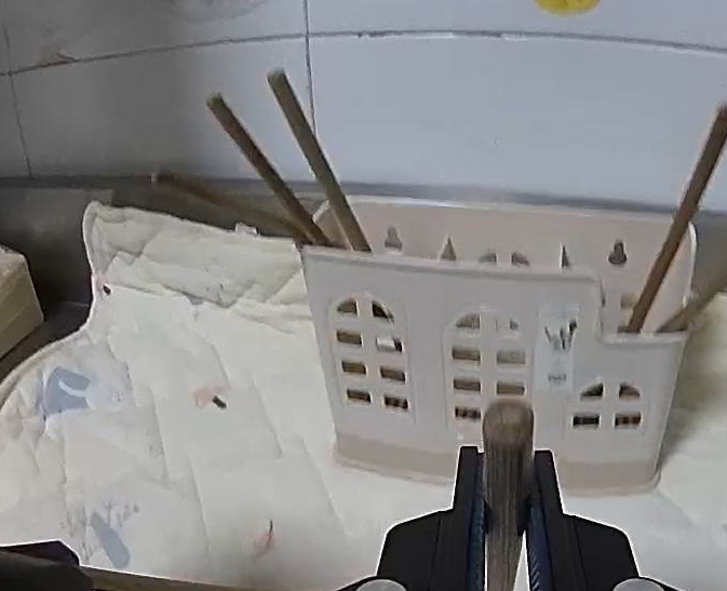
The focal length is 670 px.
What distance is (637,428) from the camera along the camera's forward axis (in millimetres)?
323

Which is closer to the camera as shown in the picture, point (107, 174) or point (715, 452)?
point (715, 452)

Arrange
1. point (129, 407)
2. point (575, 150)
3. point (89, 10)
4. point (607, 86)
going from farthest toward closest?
point (89, 10) → point (129, 407) → point (575, 150) → point (607, 86)

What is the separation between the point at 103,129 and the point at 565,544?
559 millimetres

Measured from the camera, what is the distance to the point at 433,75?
0.422 metres

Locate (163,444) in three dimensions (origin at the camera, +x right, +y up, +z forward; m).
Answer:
(-0.135, -0.097, 0.421)

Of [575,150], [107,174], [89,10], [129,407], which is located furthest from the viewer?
[107,174]

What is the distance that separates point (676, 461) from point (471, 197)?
22.4 centimetres

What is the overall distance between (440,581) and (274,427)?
1.153ft

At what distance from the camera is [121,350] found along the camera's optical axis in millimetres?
506

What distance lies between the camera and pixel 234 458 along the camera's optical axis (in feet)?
1.329

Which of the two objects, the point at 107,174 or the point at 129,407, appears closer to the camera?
the point at 129,407

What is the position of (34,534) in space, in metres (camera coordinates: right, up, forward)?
(-0.210, -0.142, 0.358)

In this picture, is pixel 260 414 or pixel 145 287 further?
pixel 145 287

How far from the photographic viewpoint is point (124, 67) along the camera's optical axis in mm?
507

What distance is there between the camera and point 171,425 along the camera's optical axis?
17.20 inches

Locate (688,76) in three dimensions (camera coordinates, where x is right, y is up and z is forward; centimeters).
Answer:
(19.5, 13.8, 35.9)

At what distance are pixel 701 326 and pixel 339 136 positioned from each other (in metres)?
0.284

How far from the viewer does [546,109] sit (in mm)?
405

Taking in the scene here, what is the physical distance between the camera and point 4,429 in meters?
0.426

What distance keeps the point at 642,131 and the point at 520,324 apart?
17.9cm

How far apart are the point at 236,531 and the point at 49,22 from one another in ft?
1.495

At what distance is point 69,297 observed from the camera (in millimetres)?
623
